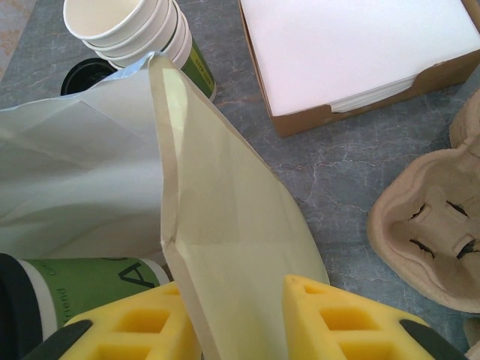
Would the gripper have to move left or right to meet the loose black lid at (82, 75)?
left
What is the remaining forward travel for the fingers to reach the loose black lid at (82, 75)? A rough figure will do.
34 centimetres
